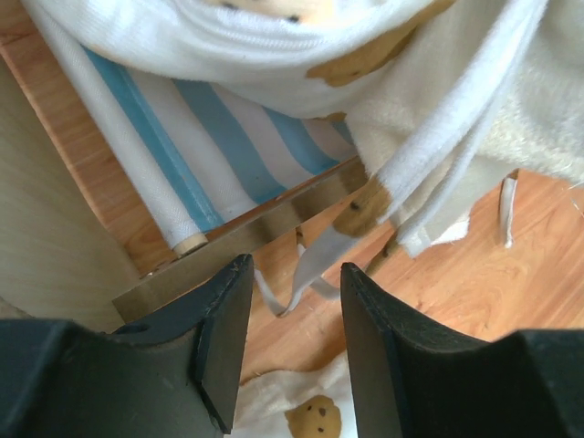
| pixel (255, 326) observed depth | 266 millimetres. |
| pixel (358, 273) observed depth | 124 millimetres. |
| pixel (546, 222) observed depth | 346 millimetres. |
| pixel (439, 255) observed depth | 312 millimetres. |
